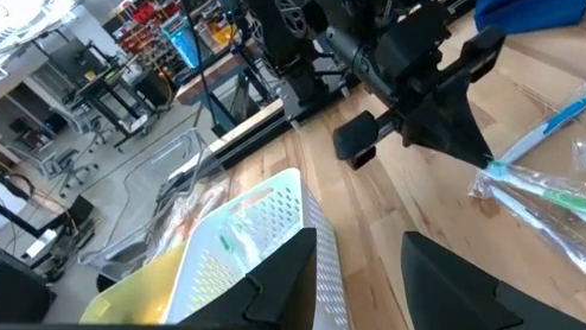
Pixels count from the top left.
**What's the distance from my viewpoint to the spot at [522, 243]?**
I'd say 28.0 cm.

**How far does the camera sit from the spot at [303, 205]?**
It's about 35.4 cm away.

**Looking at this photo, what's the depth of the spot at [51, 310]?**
The camera is 312.6 cm from the spot at [51, 310].

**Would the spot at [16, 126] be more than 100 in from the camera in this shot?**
yes

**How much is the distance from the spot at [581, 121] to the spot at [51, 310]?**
Roughly 373.5 cm in a straight line.

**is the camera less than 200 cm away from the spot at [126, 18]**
no

